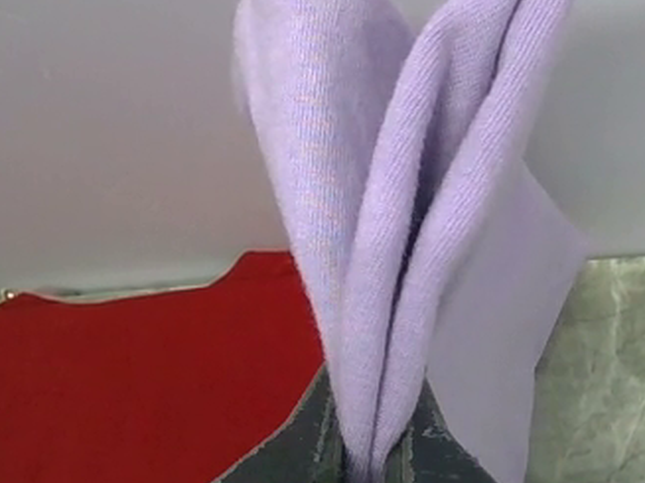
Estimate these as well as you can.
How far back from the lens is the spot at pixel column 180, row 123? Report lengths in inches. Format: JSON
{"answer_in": 11.2}
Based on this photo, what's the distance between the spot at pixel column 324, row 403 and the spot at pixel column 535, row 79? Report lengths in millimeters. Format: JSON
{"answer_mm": 62}
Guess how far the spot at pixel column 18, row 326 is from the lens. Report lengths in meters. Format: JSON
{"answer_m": 0.419}
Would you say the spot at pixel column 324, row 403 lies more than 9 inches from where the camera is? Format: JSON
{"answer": false}
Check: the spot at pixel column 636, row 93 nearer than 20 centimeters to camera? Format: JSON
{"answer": false}
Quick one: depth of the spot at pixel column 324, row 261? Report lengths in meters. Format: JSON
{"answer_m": 0.114}
